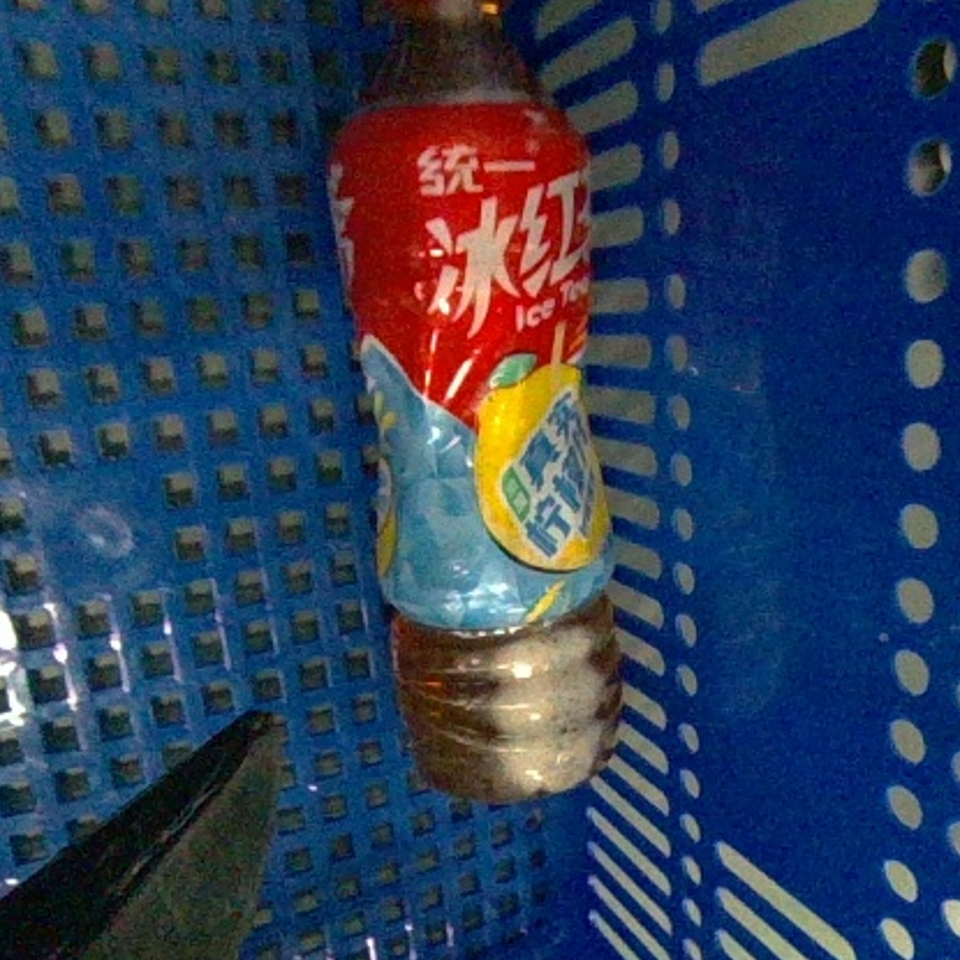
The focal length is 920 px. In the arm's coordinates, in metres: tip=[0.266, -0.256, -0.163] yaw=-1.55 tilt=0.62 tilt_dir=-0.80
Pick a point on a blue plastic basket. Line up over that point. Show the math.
Blue plastic basket: pixel (42, 325)
Spot straight below the gripper: (295, 548)
Error right in the picture ≈ -0.061 m
Error up in the picture ≈ 0.057 m
Picture right, in the arm's axes = (cos(yaw), sin(yaw)) = (cos(-1.55), sin(-1.55)) = (0.021, -1.000)
Picture up, in the arm's axes = (-sin(yaw), cos(yaw)) = (1.000, 0.021)
Move = error right × picture right + error up × picture up = -0.061 × (0.021, -1.000) + 0.057 × (1.000, 0.021) = (0.056, 0.062) m
New position = tip + move = (0.266, -0.256) + (0.056, 0.062) = (0.322, -0.194) m
Distance to move = √(0.056² + 0.062²) = 0.084 m
Lined up before moving (within 0.02 m)? 0.084 ≥ 0.02, so no
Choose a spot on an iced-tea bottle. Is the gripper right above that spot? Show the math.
Iced-tea bottle: pixel (484, 412)
Spot straight below the gripper: (295, 548)
Error right in the picture ≈ 0.031 m
Error up in the picture ≈ 0.038 m
Picture right, in the arm's axes = (cos(yaw), sin(yaw)) = (cos(-1.55), sin(-1.55)) = (0.021, -1.000)
Picture up, in the arm's axes = (-sin(yaw), cos(yaw)) = (1.000, 0.021)
Move = error right × picture right + error up × picture up = 0.031 × (0.021, -1.000) + 0.038 × (1.000, 0.021) = (0.039, -0.030) m
New position = tip + move = (0.266, -0.256) + (0.039, -0.030) = (0.305, -0.286) m
Distance to move = √(0.039² + (-0.030)²) = 0.049 m
Lined up (within 0.02 m)? 0.049 ≥ 0.02, so no
